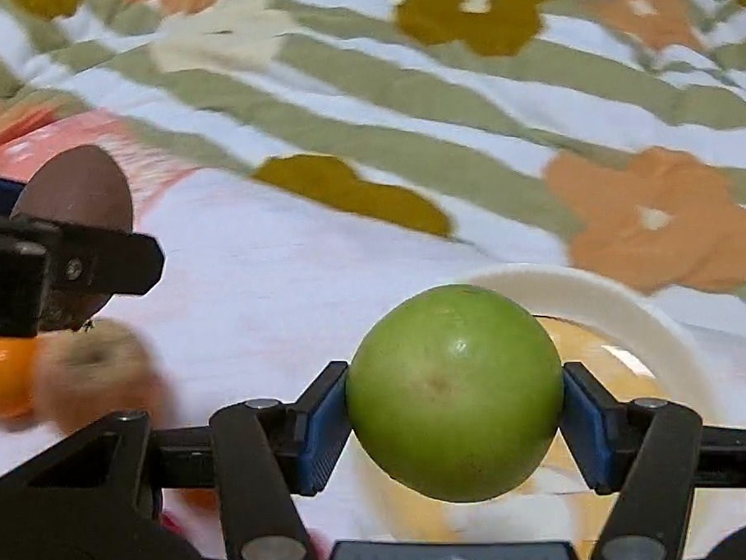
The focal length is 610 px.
Input: If you flipped this picture across its horizontal axis, on which side of the round green fruit near (453,386) would the brown fruit near (93,371) be: left or right?
1) right 2) left
Output: 2) left
Input: Were the two exactly the same model, which would appear tinier in this gripper's view, the brown fruit near (93,371) or the round green fruit near (453,386)?
1) the brown fruit 2) the round green fruit
Output: 1) the brown fruit
Input: If the true camera distance of the brown fruit near (93,371) were mistakenly recorded as the distance of the round green fruit near (453,386), would the recorded value for the round green fruit near (453,386) be too low or too high?
1) too low 2) too high
Output: 2) too high
